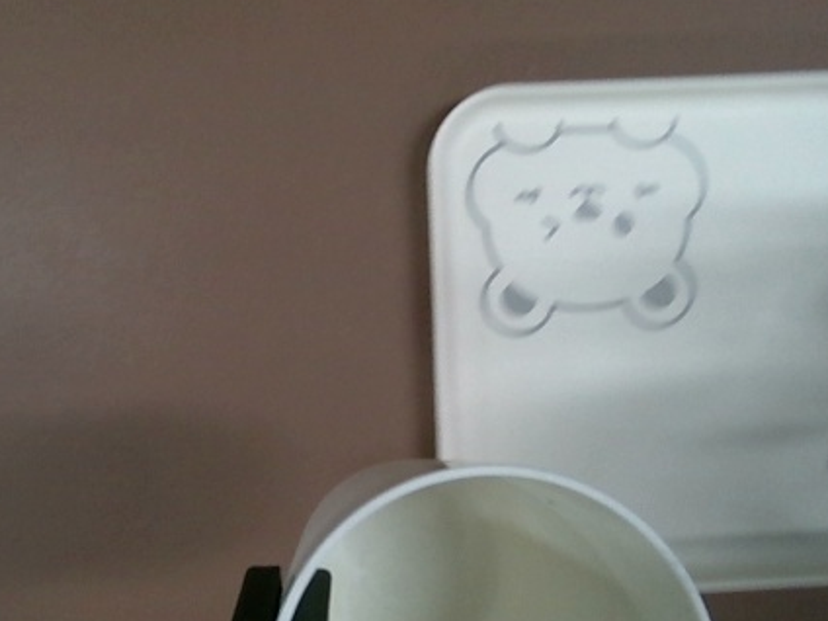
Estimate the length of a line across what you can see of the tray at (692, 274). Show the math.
True size ≈ 22.5 cm
Opposite edges: (688, 78), (704, 587)
Apparent size = √((704 - 688)² + (587 - 78)²) = 509 px
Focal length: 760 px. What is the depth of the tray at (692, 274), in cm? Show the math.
Distance from the camera = focal length × true size / apparent size = 760 × 22.5 / 509 = 33.6 cm
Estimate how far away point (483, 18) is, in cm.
31.8
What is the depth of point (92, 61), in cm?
31.7
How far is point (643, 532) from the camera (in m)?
0.150
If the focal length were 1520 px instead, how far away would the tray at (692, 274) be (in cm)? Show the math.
Distance from the camera = focal length × true size / apparent size = 1520 × 22.5 / 509 = 67.2 cm
